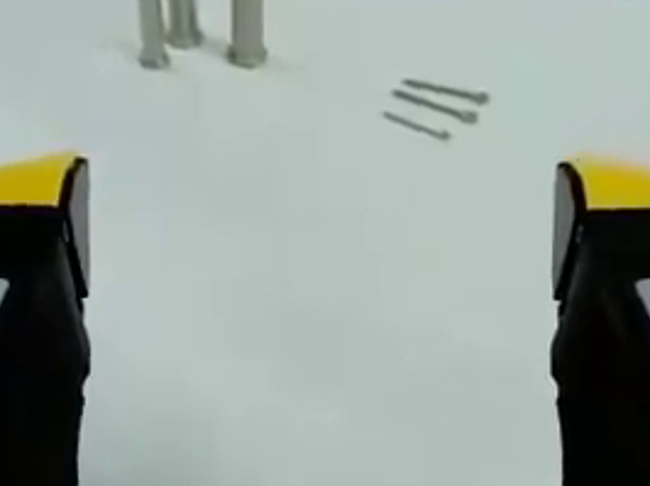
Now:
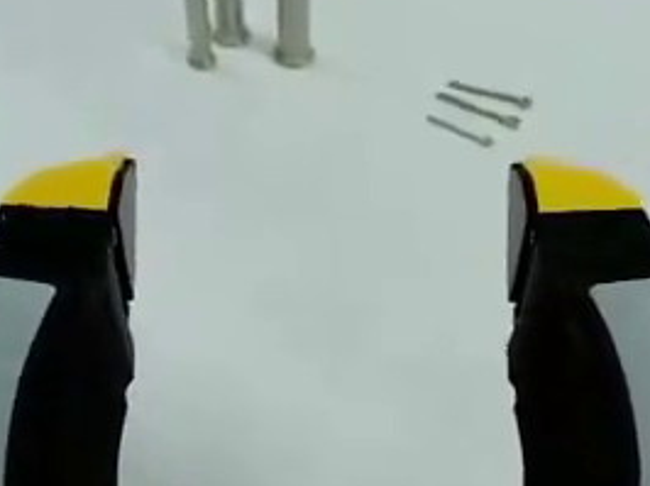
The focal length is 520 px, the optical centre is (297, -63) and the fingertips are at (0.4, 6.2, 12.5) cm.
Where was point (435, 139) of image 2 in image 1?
[391, 134]
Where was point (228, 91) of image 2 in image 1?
[180, 90]
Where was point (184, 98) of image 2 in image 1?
[136, 97]
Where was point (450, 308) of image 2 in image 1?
[414, 303]
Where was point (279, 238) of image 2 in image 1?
[236, 234]
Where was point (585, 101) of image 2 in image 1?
[540, 97]
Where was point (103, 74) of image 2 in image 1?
[54, 74]
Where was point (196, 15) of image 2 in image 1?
[149, 14]
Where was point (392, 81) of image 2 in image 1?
[345, 80]
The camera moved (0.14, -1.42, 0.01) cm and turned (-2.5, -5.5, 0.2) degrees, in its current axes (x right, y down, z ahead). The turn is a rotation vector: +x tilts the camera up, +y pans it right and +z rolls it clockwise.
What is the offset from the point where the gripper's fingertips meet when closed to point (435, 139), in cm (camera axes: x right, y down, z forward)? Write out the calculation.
Match in image 1: (391, 134)
Lens distortion: too large to triangulate
Estimated depth: about 25.6 cm
Right of the camera: about 7.4 cm
Down from the camera: about 10.8 cm
Offset = (right, down, depth) - fingertips = (7.4, 10.8, 25.6) - (0.4, 6.2, 12.5) = (7.0, 4.6, 13.1) cm
Between the fingers? no
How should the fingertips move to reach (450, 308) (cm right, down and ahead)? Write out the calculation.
Match in image 1: (414, 303)
Lens distortion: too large to triangulate
Estimated depth: about 16.4 cm
Right of the camera: about 6.2 cm
Down from the camera: about 15.1 cm
Offset = (right, down, depth) - fingertips = (6.2, 15.1, 16.4) - (0.4, 6.2, 12.5) = (5.8, 8.9, 3.9) cm
Between the fingers? no
